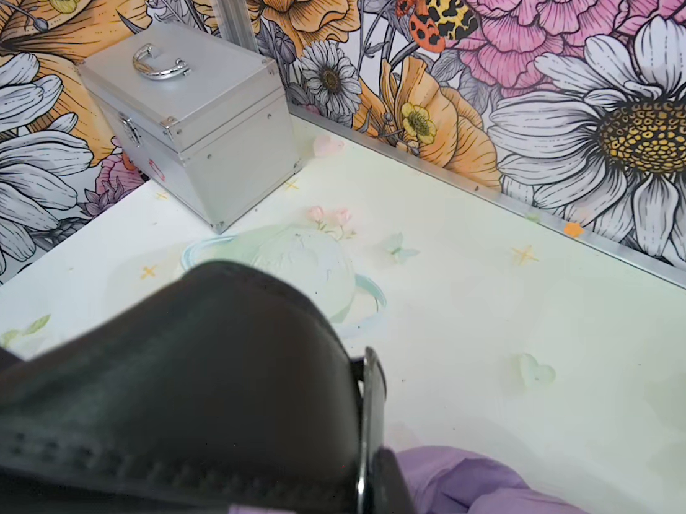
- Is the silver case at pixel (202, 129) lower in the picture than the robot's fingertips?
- No
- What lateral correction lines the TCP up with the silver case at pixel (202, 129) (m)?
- Left 0.176m
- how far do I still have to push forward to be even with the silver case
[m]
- 0.402m
